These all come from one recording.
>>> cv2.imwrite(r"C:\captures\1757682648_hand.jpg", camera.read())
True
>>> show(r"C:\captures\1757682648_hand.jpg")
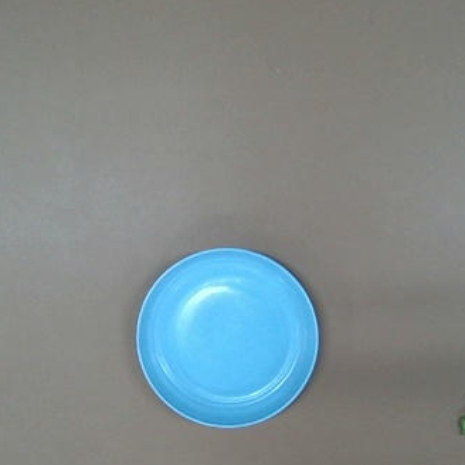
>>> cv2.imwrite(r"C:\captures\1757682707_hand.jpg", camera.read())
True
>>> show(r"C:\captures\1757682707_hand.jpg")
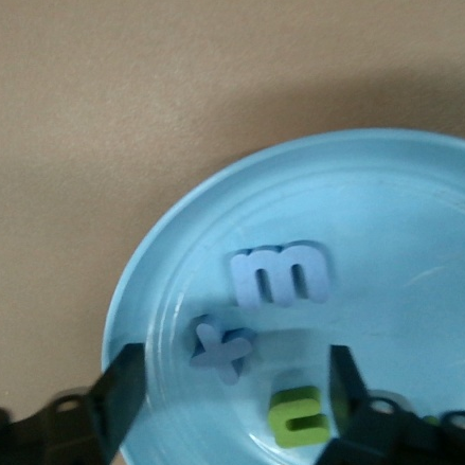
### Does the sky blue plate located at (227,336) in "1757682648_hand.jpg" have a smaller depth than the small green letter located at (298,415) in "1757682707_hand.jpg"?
No.

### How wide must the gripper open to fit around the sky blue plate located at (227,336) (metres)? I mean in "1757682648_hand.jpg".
0.20 metres.

